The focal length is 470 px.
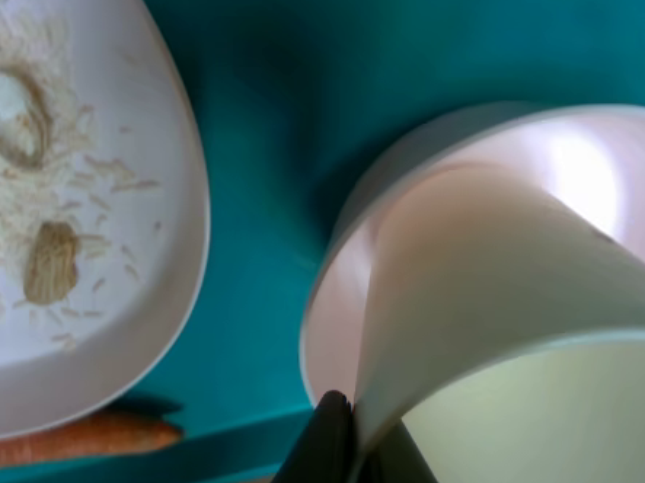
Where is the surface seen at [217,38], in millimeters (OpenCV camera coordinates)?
(-26, -51, 122)

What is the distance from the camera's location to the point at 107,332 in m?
0.160

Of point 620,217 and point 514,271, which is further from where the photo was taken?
point 620,217

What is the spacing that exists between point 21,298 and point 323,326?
9.5 centimetres

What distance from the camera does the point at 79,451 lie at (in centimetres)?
17.4

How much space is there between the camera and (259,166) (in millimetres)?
140

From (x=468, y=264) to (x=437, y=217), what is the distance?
2.8cm

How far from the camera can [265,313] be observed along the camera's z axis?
0.168 metres

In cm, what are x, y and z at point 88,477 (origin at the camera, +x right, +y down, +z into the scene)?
(-9.8, 9.9, 20.3)

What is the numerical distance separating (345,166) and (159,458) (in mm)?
148

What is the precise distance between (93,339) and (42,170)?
0.198ft

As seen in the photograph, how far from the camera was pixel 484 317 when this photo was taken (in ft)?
0.243

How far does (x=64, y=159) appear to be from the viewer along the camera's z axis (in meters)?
0.129

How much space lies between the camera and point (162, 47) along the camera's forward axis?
11.9cm

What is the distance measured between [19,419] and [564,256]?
173 mm

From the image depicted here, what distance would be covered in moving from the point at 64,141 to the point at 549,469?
5.81 inches

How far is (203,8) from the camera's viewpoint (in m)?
0.119

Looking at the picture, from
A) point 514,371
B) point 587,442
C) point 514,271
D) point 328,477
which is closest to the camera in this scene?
point 328,477

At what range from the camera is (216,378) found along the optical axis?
0.602ft

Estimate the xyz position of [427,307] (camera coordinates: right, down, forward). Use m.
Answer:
(0.019, 0.012, 0.085)

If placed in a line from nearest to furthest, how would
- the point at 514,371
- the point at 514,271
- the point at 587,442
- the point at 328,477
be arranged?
the point at 328,477 → the point at 514,271 → the point at 587,442 → the point at 514,371

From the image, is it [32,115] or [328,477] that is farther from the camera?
[32,115]
